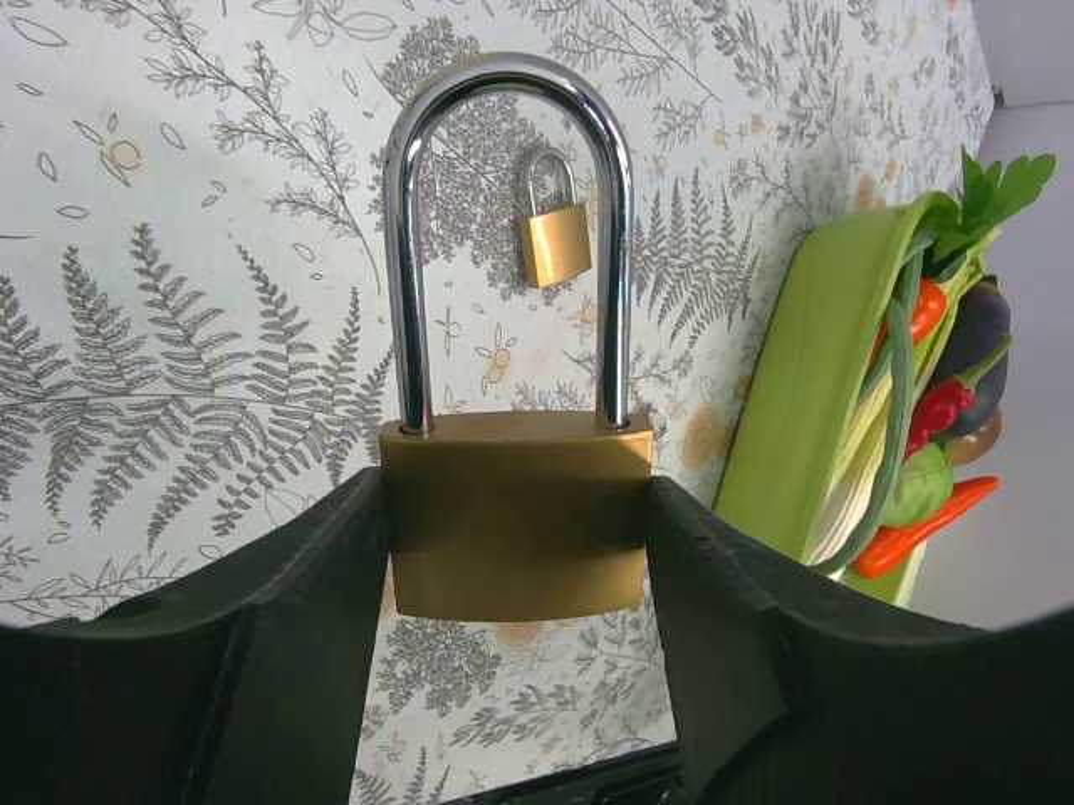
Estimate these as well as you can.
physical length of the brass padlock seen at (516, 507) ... 11.4 centimeters.
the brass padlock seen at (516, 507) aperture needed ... 4.7 centimeters.
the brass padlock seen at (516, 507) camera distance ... 13.7 centimeters.
